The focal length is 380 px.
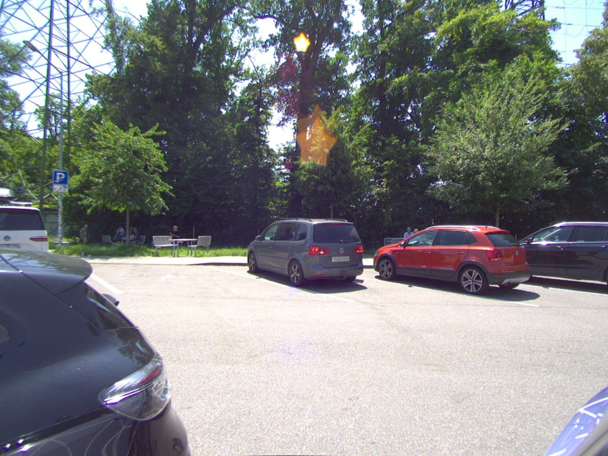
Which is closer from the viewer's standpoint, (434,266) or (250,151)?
(434,266)

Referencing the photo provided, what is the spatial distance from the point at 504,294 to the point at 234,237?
2250 cm

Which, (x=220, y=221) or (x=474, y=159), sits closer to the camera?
(x=474, y=159)

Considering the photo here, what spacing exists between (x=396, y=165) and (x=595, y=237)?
16370 mm

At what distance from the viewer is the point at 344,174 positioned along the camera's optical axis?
17.6m

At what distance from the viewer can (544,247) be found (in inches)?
391

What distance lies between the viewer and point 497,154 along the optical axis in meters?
16.3

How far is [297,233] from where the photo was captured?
9.29m

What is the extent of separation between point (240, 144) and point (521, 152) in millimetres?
17802

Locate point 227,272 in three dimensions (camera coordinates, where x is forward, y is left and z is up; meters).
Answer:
(11.24, 2.30, -1.28)

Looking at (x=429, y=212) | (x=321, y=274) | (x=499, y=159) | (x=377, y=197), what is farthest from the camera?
(x=377, y=197)

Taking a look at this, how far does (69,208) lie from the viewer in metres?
29.5

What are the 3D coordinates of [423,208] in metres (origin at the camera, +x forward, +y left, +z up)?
(24.12, -7.53, 1.19)

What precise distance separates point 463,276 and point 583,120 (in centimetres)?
1926

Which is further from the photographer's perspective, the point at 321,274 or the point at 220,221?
the point at 220,221

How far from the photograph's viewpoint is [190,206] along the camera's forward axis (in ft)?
85.5

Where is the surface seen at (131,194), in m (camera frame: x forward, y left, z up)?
(17.50, 8.18, 1.52)

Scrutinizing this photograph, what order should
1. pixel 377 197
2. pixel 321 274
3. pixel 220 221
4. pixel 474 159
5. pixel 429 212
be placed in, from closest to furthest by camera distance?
pixel 321 274 → pixel 474 159 → pixel 429 212 → pixel 377 197 → pixel 220 221

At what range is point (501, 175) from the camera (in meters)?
17.4

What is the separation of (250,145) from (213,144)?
504 cm

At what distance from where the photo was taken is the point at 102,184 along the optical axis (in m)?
17.6

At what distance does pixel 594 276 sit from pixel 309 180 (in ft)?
38.0

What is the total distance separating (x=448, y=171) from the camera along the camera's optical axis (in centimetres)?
1851
